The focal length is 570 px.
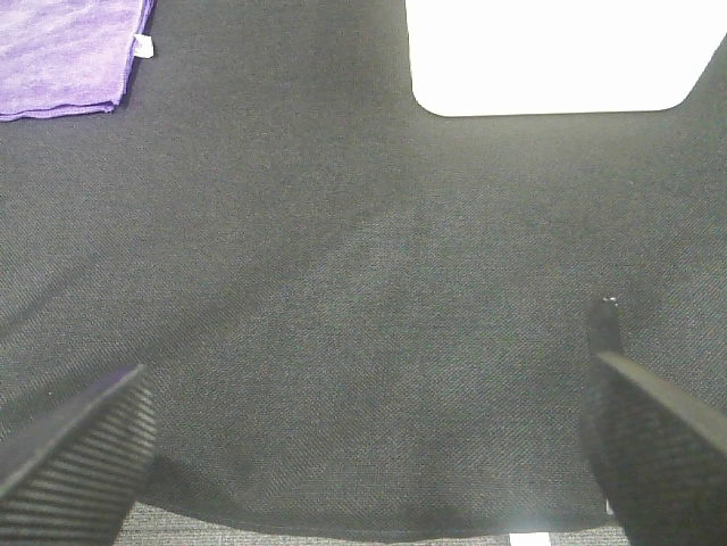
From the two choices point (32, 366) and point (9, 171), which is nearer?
point (32, 366)

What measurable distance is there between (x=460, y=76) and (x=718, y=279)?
22.1cm

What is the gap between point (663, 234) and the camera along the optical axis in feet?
1.26

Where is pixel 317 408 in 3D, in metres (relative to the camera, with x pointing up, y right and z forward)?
(-0.090, -0.027, 0.332)

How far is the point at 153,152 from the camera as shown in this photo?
450mm

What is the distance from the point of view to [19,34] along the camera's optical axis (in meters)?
0.52

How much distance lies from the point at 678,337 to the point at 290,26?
41.2cm

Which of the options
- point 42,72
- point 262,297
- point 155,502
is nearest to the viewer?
point 155,502

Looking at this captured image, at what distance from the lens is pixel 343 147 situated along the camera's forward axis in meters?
0.44

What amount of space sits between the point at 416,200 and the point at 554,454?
0.19 metres

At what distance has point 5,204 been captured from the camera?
42.6 centimetres

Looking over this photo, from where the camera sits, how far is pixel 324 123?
1.509 feet

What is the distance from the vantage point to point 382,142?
1.461ft

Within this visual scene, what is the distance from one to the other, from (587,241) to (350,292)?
0.16 metres

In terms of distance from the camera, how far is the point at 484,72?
0.42m

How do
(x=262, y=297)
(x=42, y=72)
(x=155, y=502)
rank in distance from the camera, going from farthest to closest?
(x=42, y=72) → (x=262, y=297) → (x=155, y=502)

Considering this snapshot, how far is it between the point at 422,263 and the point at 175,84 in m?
0.28

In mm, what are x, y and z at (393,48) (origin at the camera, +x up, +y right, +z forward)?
(182, 26, 506)

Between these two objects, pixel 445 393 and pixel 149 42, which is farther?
pixel 149 42

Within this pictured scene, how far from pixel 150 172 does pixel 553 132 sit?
312 millimetres

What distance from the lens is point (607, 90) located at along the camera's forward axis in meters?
0.43

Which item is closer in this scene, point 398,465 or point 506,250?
point 398,465

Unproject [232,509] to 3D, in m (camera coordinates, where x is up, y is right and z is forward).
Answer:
(-0.135, -0.070, 0.304)
